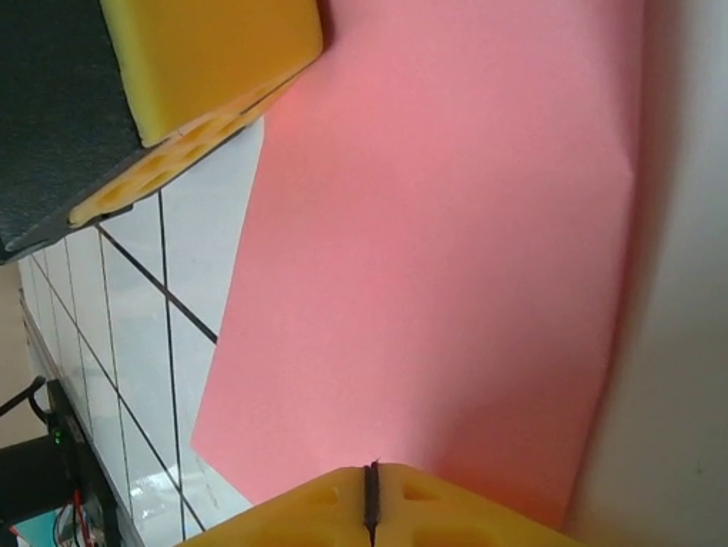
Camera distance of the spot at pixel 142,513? 33.4 centimeters
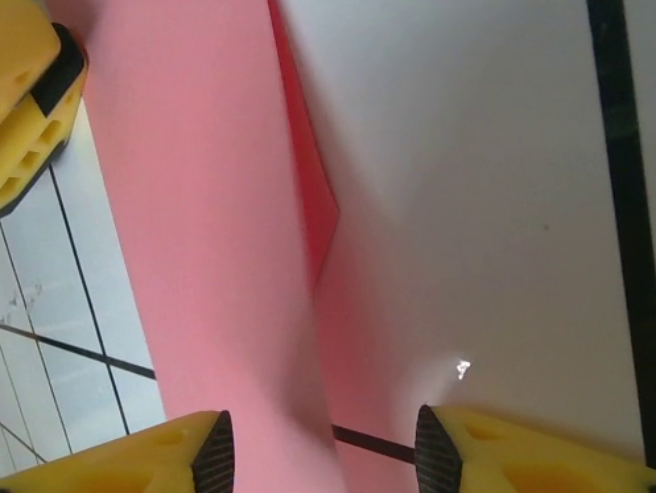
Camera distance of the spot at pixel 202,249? 14.0 centimeters
